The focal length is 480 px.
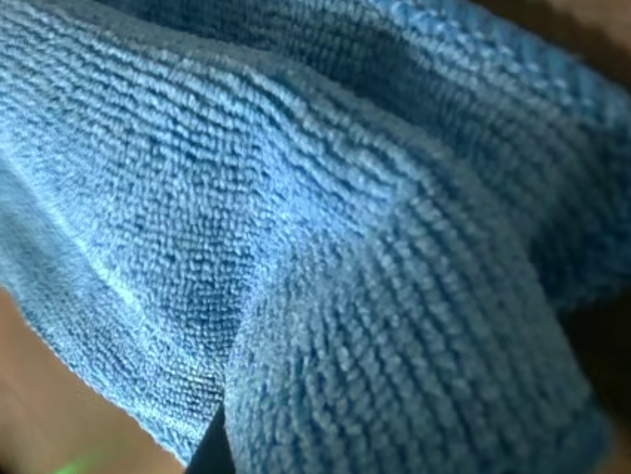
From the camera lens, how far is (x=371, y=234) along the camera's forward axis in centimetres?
6.2

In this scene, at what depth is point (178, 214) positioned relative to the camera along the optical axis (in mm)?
85

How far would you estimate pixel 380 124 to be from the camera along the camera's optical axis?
0.212 feet

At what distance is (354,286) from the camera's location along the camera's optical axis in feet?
0.206

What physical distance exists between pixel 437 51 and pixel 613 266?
0.108 ft

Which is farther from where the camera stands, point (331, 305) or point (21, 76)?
point (21, 76)

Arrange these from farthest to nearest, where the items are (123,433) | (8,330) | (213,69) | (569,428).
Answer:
(8,330) → (123,433) → (213,69) → (569,428)

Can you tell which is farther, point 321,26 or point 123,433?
point 123,433

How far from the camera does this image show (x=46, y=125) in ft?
0.309

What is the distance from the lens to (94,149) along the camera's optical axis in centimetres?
9.0

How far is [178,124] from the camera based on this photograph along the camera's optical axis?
7.9 cm

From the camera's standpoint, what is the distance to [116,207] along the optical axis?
91mm

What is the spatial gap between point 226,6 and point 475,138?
0.164 ft

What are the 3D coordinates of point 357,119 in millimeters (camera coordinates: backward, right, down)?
(-65, 5, -16)

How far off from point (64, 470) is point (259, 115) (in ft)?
0.854

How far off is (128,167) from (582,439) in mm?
79

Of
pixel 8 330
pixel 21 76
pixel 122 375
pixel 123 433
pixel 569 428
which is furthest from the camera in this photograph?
pixel 8 330

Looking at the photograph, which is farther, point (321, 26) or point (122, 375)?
point (122, 375)

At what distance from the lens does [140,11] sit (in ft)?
0.320

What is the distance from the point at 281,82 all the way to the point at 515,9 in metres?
0.030

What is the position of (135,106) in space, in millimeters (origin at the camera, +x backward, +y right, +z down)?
(-83, -32, -23)

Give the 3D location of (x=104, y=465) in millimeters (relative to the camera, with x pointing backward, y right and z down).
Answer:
(-195, -90, 98)
